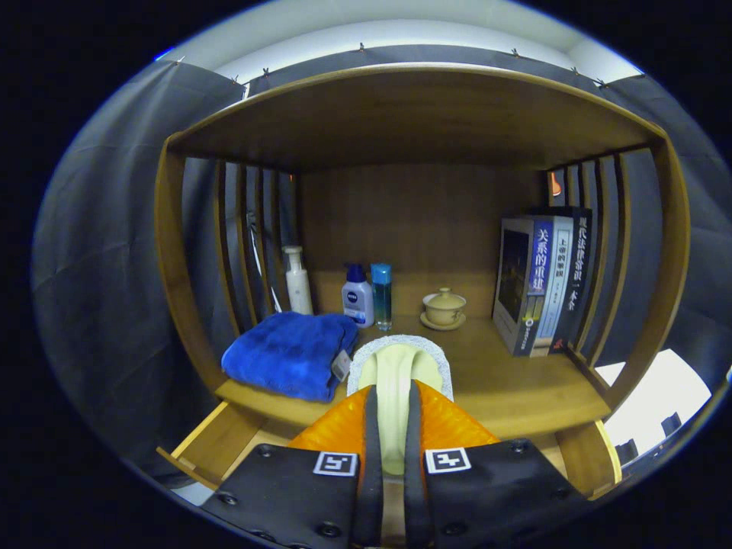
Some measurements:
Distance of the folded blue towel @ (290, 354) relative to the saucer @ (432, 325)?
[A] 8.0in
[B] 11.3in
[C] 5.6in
[B]
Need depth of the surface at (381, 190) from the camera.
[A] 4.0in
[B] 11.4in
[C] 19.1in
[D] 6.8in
[C]
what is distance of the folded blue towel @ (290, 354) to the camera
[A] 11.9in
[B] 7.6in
[A]
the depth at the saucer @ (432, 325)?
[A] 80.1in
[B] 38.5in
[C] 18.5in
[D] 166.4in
[C]
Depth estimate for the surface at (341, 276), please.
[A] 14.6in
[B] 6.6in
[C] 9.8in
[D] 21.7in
[D]
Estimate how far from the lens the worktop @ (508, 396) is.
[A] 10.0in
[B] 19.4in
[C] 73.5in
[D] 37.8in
[A]
